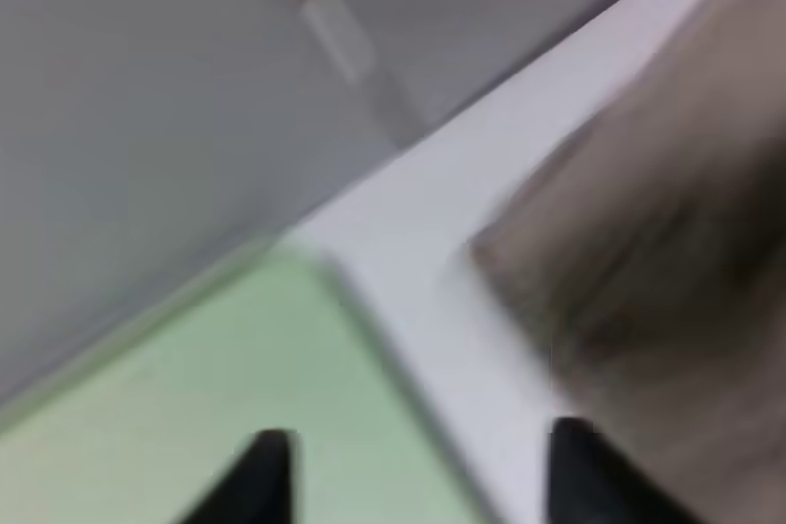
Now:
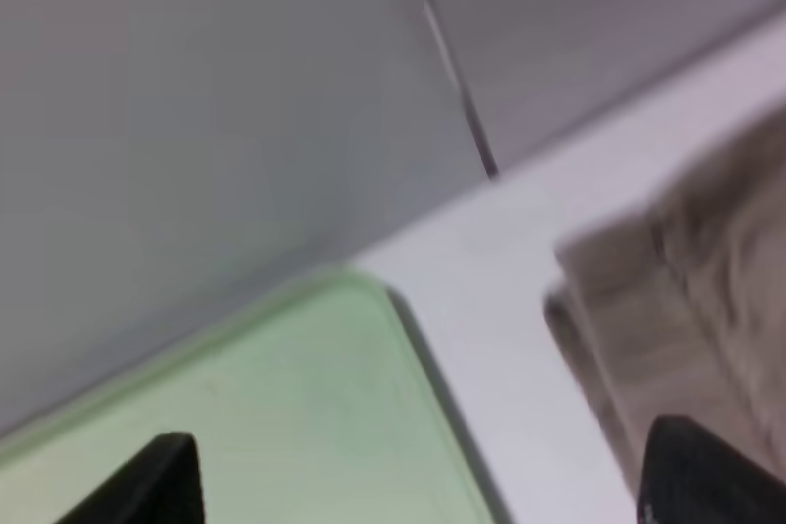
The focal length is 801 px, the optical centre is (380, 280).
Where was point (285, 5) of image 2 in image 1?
out of view
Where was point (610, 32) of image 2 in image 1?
out of view
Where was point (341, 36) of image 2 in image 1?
out of view
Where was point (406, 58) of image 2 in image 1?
out of view
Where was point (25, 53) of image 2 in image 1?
out of view
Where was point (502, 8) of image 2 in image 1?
out of view
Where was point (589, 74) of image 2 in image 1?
out of view
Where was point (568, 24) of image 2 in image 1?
out of view
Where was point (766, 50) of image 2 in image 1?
out of view
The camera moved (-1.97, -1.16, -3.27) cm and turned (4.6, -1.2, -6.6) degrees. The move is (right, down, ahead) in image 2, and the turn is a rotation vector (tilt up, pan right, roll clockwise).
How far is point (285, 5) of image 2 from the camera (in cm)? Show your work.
Match in image 1: out of view, so can't triangulate
Depth by eye ≈ 31.1 cm
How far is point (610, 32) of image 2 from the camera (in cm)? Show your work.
Match in image 1: out of view, so can't triangulate
Depth by eye ≈ 39.9 cm
